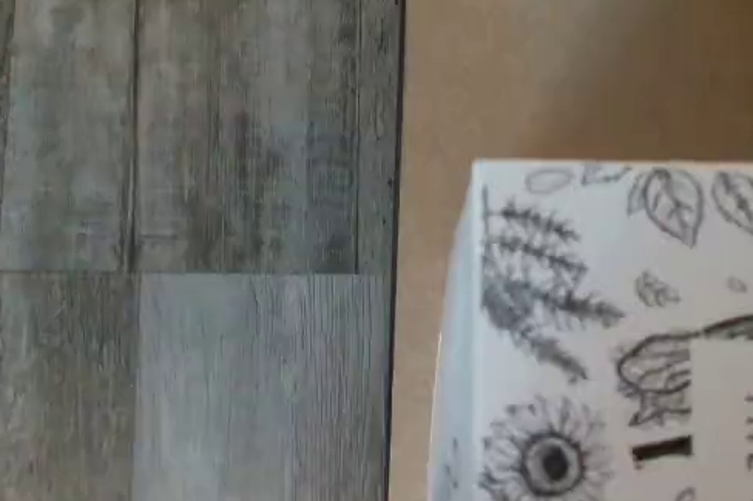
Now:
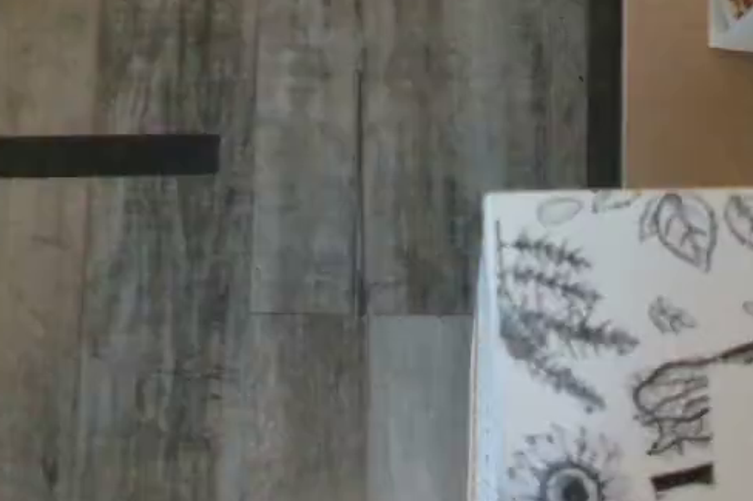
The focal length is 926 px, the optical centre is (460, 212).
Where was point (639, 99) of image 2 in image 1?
[422, 11]
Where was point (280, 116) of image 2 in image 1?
[41, 42]
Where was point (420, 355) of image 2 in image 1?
[200, 319]
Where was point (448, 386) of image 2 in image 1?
[232, 354]
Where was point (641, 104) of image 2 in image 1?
[424, 17]
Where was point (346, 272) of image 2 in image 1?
[115, 222]
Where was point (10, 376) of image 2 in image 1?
out of view
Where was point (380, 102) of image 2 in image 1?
[160, 27]
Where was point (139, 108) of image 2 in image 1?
out of view
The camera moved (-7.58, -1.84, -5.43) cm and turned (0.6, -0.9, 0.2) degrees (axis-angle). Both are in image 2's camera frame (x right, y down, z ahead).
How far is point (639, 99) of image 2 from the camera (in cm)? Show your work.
Same point in image 1: (422, 11)
Lens distortion: small
Corrected for the turn = (422, 11) rotated by (-0.6, 0.9, -0.2) degrees = (436, 21)
Disparity in x = 436 - 639 = -203 px
Pixels from centre = 436 - 460 = -24 px
Depth = (focal length * move right - pixels from centre * move ahead) / disparity = (926 * (-7.58) - (-24) * (-5.43)) / (-203) = (-7019.08 - 130.32) / (-203) = -7149.4 / (-203) = 35.2 cm
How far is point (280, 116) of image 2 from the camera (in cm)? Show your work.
Same point in image 1: (41, 42)
Lens distortion: small
Corrected for the turn = (41, 42) rotated by (-0.6, 0.9, -0.2) degrees = (59, 55)
Disparity in x = 59 - 280 = -221 px
Pixels from centre = 59 - 460 = -401 px
Depth = (focal length * move right - pixels from centre * move ahead) / disparity = (926 * (-7.58) - (-401) * (-5.43)) / (-221) = (-7019.08 - 2177.43) / (-221) = -9196.51 / (-221) = 41.6 cm
